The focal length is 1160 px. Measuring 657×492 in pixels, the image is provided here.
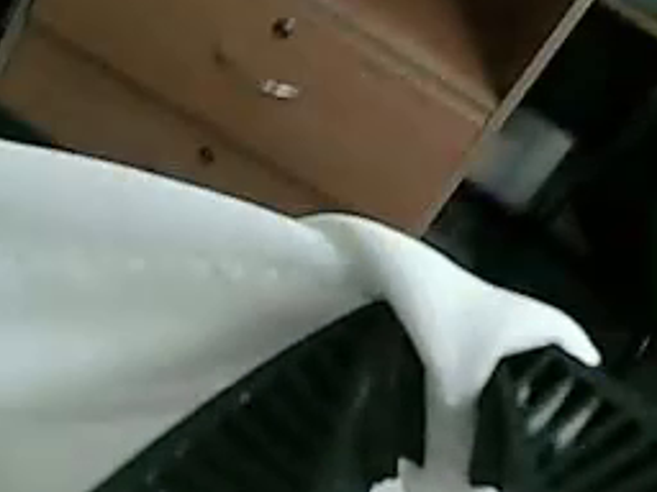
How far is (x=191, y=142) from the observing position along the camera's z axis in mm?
1512

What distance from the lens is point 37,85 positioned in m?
1.536

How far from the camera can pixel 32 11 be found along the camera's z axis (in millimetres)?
1489

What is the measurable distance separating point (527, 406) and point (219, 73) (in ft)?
4.491

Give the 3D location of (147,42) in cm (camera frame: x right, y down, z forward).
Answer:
(-22.2, -25.2, 145.8)

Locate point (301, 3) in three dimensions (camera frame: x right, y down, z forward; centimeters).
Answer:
(-3.3, -28.8, 138.0)

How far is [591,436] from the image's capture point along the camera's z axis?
0.107 m

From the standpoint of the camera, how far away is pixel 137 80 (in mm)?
1490

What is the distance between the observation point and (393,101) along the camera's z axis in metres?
1.406

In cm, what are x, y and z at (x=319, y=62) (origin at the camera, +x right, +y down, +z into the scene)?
(-1.2, -22.2, 140.9)

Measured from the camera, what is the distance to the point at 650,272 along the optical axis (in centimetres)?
190.5

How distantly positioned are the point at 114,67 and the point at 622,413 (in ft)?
4.701

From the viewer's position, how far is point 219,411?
0.113 meters

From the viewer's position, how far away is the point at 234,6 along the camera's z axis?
4.611 feet
